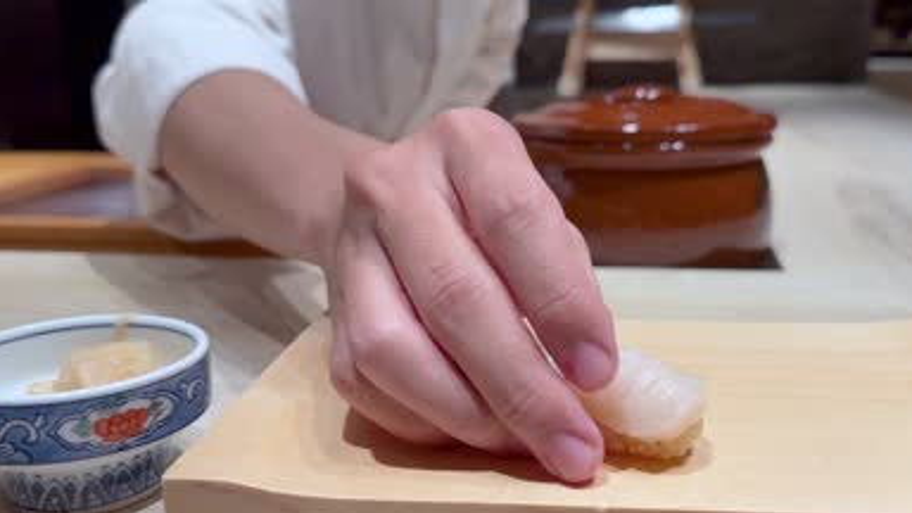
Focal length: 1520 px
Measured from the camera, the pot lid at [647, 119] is 1115 mm away.
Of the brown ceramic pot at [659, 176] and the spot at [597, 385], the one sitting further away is the brown ceramic pot at [659, 176].
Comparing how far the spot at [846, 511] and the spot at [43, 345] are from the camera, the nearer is the spot at [846, 511].
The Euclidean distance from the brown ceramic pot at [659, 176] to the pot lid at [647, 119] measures 44 mm.
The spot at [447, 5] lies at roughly 1380 mm from the camera.
